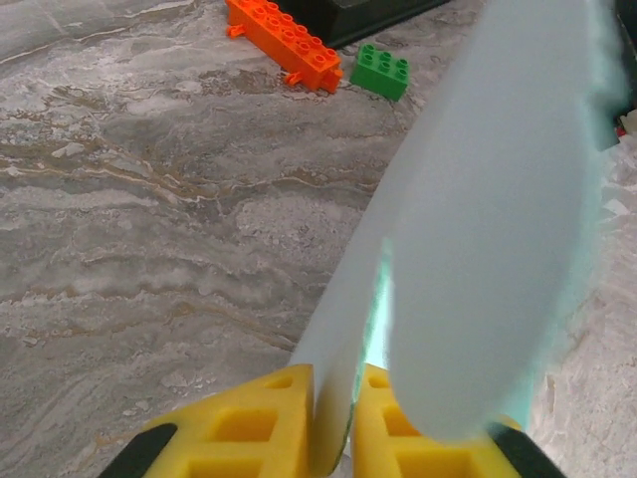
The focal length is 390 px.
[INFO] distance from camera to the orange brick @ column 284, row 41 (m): 0.31
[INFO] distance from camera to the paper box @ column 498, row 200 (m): 0.06
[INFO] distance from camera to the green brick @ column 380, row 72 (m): 0.33
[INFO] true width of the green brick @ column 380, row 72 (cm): 5
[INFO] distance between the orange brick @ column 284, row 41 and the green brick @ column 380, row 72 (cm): 8
